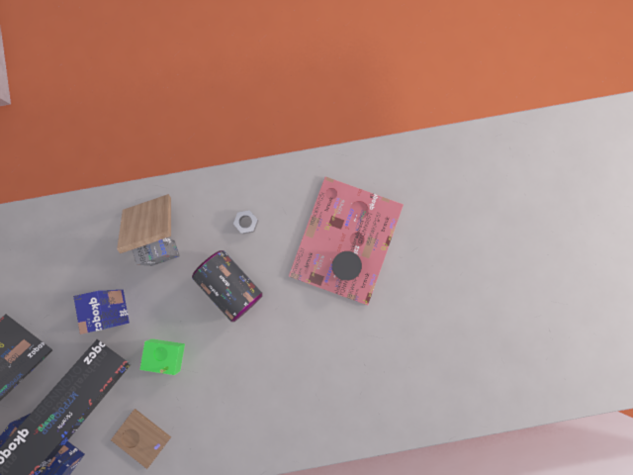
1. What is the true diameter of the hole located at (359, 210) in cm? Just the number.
3
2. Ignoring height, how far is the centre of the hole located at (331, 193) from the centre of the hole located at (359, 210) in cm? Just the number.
6
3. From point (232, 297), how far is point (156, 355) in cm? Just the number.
18
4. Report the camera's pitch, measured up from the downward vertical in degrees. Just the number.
5
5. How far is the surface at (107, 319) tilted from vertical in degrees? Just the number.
1
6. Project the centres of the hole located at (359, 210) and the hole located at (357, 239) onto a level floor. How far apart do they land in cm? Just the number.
5
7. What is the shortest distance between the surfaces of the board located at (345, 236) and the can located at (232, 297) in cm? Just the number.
6
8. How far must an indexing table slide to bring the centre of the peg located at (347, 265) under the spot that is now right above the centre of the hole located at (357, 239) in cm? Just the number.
5
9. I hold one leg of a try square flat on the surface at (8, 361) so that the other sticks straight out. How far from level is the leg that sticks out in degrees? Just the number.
59
